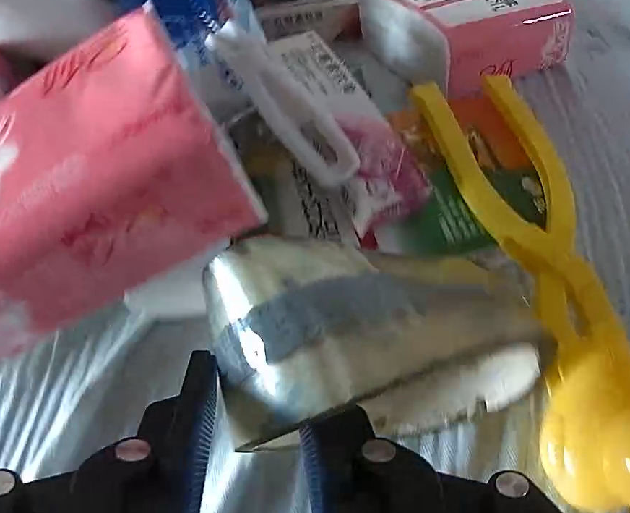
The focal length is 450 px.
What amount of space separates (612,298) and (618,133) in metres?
0.12

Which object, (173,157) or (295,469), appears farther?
(295,469)

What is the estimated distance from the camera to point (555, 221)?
159mm

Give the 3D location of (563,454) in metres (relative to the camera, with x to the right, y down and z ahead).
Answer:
(0.086, 0.065, 0.122)

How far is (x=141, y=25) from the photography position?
5.07 inches

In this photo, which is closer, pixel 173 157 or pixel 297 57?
pixel 173 157

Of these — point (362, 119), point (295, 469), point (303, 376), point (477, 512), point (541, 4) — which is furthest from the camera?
point (541, 4)

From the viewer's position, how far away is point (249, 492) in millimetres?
142

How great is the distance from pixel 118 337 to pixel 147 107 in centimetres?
11.2

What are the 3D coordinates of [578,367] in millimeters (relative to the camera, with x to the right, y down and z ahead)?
(90, 36, 127)

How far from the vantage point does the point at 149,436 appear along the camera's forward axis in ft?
0.26

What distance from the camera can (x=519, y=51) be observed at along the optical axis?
21.9 cm

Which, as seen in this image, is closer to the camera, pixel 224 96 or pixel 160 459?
pixel 160 459

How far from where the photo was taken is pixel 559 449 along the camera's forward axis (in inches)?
4.86

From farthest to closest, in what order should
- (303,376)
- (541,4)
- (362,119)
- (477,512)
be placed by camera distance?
(541,4) > (362,119) > (303,376) > (477,512)

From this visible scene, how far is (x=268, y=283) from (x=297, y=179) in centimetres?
9.4

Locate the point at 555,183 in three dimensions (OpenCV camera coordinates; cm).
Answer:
(10.2, -3.0, 16.6)

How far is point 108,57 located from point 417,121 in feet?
0.45

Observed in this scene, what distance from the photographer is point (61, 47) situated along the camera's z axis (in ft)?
0.62

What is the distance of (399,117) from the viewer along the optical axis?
203mm

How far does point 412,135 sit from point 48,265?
158 mm

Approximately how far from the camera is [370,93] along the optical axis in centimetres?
24.8

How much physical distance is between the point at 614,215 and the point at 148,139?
0.21 metres
